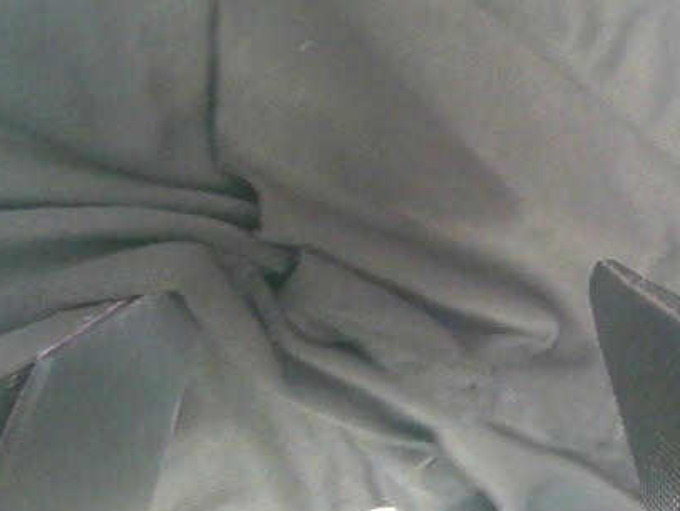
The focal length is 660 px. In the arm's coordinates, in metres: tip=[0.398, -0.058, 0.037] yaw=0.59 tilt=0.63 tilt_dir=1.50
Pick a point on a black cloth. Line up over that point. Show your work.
Black cloth: pixel (332, 62)
Where the gripper would land: (358, 234)
Offset right in the picture: about -0.005 m
Offset up in the picture: about 0.044 m
Picture right, in the arm's axes = (cos(yaw), sin(yaw)) = (cos(0.59), sin(0.59)) = (0.831, 0.556)
Picture up, in the arm's axes = (-sin(yaw), cos(yaw)) = (-0.556, 0.831)
Move = offset right * picture right + offset up * picture up = -0.005 * (0.831, 0.556) + 0.044 * (-0.556, 0.831) = (-0.029, 0.034) m
New position = tip + move = (0.398, -0.058) + (-0.029, 0.034) = (0.369, -0.024) m
Length of the move = sqrt((-0.029)^2 + 0.034^2) = 0.045 m
Lined up before moving (within 0.02 m)? 0.045 >= 0.02, so no
